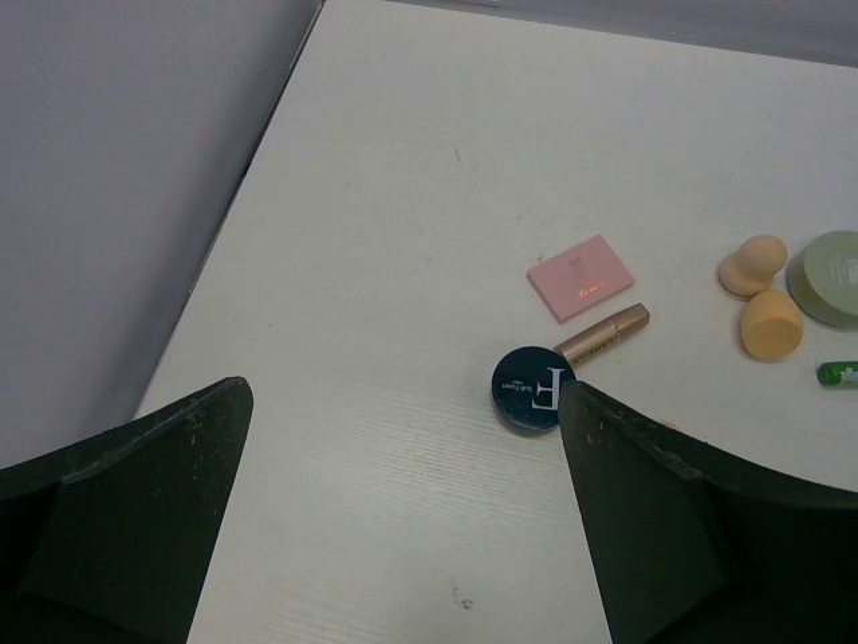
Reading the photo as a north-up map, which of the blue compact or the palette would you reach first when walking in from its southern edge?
the blue compact

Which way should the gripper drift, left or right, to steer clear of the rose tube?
left

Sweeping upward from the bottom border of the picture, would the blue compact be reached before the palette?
yes

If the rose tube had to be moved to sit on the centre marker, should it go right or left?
left

